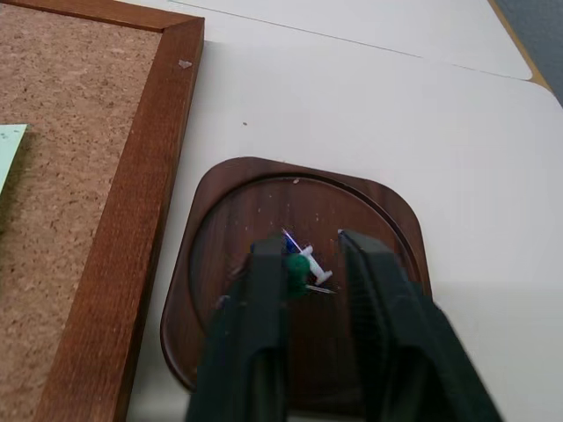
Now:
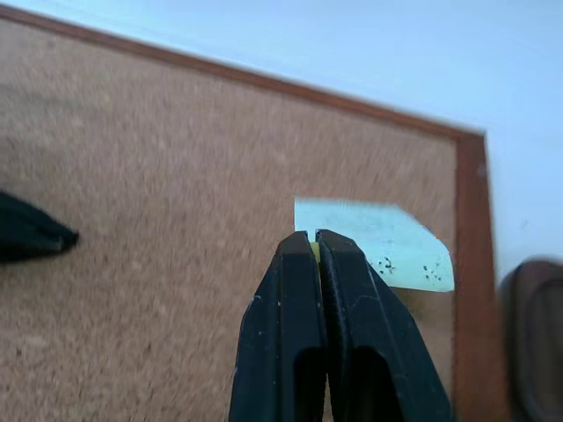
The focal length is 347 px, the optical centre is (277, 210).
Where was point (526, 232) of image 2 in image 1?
[244, 131]
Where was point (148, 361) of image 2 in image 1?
out of view
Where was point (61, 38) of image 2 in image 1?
out of view
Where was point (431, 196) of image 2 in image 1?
[106, 104]
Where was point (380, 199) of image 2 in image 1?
[22, 117]
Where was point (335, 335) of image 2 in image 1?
on the gripper
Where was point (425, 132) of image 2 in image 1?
[123, 23]
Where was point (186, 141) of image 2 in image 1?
out of view
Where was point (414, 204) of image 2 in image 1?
[76, 117]
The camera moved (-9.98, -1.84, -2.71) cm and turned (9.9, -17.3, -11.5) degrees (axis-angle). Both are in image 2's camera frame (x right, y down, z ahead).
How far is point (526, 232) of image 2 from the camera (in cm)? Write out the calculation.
Same point in image 1: (244, 131)
Lens distortion: small
Corrected for the turn = (244, 131) rotated by (-9.9, 17.3, 11.5) degrees = (360, 197)
Shift in x = 360 − 526 = -166 px
Pixels from centre = 360 − 277 = 83 px
Depth = (focal length × move right − pixels from centre × move ahead) ÷ shift = (347 × (-9.98) − 83 × (-2.71)) ÷ (-166) = (-3463.06 − (-224.93)) ÷ (-166) = -3238.13 ÷ (-166) = 19.5 cm
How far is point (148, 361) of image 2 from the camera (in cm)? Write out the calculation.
Same point in image 1: out of view, so can't triangulate
Estimated depth ≈ 11.9 cm
